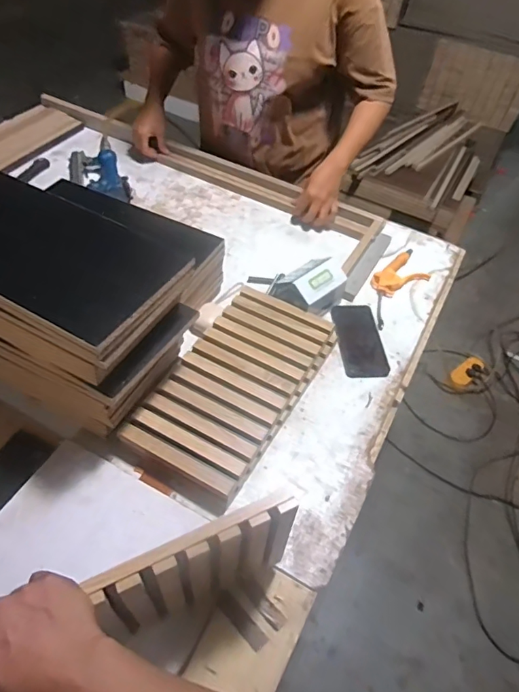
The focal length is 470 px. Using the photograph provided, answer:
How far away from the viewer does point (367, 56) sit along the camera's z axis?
0.994 m

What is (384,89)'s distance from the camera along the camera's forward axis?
1033mm

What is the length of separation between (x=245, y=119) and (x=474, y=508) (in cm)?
133.4

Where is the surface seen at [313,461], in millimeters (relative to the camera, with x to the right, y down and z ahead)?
(81, 172, 699)

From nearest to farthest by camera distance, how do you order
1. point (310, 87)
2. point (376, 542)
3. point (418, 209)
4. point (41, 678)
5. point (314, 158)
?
point (41, 678) → point (310, 87) → point (314, 158) → point (376, 542) → point (418, 209)

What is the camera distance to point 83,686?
323 mm

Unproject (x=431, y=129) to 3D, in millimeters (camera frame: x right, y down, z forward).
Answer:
(722, -911, 1986)

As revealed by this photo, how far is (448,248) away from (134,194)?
28.36 inches

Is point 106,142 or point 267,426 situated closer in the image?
point 267,426

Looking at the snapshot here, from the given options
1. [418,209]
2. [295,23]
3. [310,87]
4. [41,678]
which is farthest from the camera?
[418,209]

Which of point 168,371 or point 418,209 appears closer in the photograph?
point 168,371

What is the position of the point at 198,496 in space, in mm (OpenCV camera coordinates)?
(-86, 209, 652)

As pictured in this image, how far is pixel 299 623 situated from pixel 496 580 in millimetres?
1101

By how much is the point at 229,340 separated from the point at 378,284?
0.340 meters

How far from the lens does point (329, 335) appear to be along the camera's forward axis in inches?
32.11

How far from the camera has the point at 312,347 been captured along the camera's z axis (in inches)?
31.42

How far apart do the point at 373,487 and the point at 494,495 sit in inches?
15.70

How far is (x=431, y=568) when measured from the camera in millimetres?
1371

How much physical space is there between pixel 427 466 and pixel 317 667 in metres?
0.691

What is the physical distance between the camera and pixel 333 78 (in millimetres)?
1083

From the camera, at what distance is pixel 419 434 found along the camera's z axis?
162.4cm

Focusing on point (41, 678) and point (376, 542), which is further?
point (376, 542)

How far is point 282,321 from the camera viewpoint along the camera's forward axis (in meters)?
0.830
